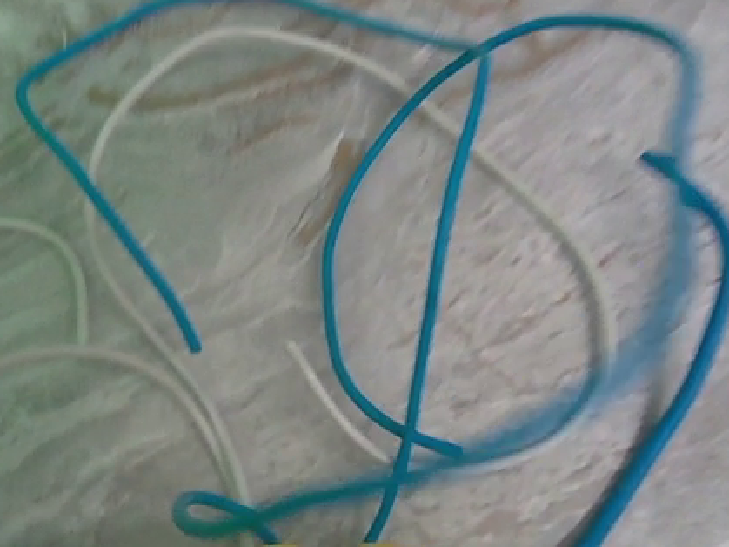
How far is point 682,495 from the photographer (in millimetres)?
114

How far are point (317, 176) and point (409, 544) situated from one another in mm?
66

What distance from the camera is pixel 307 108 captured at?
132mm

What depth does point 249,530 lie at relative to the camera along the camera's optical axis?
10.4cm

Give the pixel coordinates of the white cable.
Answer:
[80, 290]

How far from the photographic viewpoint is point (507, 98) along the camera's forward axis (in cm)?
13.8

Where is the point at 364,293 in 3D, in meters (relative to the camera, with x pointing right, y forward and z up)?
(0.000, 0.120, -0.004)

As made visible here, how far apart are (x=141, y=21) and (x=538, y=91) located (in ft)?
0.26

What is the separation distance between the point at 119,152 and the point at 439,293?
6.4 centimetres

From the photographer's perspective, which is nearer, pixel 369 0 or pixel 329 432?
pixel 329 432

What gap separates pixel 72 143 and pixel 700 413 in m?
0.12

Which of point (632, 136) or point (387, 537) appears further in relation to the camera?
point (632, 136)

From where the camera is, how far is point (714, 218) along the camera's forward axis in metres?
0.13

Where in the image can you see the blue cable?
(449, 168)

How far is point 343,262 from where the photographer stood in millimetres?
122

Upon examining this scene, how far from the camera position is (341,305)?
11.9cm

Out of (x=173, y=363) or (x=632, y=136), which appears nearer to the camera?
(x=173, y=363)

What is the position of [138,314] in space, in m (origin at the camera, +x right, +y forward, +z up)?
(-0.039, 0.115, -0.007)

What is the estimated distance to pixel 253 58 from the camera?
13.5cm
